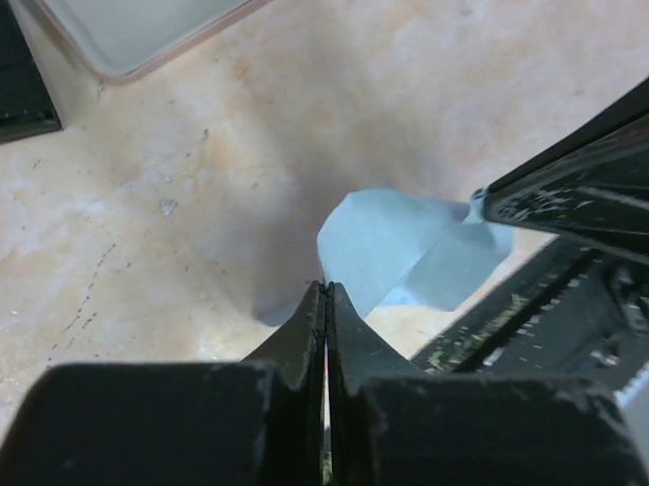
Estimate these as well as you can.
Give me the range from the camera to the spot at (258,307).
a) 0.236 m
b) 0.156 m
a

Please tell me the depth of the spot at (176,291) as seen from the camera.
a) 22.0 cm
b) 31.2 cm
a

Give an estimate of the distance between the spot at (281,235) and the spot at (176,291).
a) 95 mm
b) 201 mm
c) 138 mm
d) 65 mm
d

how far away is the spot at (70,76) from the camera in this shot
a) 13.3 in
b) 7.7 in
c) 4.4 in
b

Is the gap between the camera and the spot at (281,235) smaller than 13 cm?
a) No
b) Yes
a

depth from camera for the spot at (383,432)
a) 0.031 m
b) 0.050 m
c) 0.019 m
a

